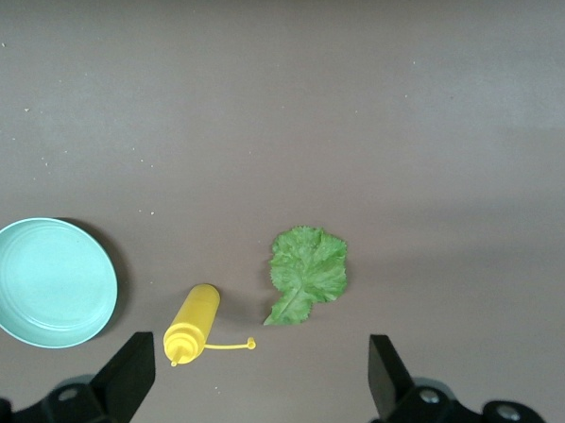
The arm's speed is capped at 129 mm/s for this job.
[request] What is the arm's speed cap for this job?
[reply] 129 mm/s
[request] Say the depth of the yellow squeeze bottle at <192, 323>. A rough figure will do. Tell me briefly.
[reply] The camera is 43 centimetres from the yellow squeeze bottle at <192, 323>.
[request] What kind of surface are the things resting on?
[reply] They are resting on a plain, smooth grey surface.
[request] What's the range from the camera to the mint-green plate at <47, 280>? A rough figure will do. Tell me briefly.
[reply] Maybe 55 centimetres.
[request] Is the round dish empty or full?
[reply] Empty
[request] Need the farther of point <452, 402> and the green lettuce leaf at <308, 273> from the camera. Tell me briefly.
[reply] That would be the green lettuce leaf at <308, 273>.
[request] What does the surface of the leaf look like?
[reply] It is crinkled, with visible veins and ragged edges.
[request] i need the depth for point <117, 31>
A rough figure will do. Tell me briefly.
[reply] Maybe 50 centimetres.
